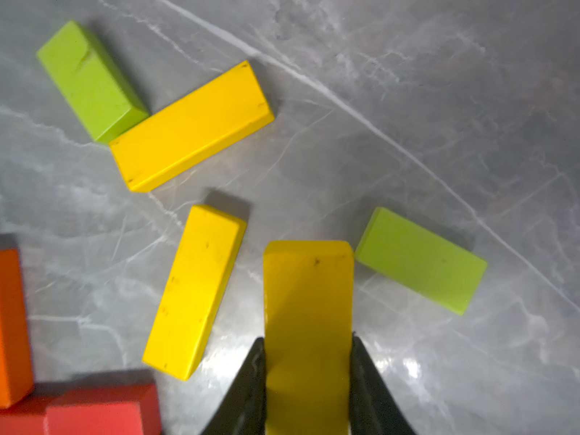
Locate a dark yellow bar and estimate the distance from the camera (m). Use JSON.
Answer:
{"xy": [309, 294], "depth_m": 0.076}

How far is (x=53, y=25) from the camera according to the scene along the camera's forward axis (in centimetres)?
16.0

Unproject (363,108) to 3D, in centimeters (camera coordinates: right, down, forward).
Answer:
(4.3, -5.9, 13.8)

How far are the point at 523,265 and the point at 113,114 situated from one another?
0.804ft

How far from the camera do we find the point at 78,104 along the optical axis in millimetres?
145

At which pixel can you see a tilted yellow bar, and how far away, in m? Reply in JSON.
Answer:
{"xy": [194, 290], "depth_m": 0.141}

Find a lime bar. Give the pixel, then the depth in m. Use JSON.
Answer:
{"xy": [421, 260], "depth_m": 0.125}

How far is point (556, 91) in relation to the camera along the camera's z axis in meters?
0.125

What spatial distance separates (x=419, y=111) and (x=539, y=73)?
0.215 feet

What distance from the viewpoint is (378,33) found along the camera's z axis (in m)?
0.135

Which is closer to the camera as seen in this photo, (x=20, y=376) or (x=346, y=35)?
(x=346, y=35)

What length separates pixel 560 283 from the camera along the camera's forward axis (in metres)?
0.129

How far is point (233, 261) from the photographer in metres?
0.149

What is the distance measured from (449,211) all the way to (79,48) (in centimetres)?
22.9

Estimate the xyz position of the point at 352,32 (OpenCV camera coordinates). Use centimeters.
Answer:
(3.6, -9.9, 13.7)

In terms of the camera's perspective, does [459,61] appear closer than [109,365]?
Yes

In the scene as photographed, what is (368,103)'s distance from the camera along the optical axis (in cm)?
13.7

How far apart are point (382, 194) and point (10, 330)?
0.241 metres

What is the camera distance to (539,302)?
13.1 cm
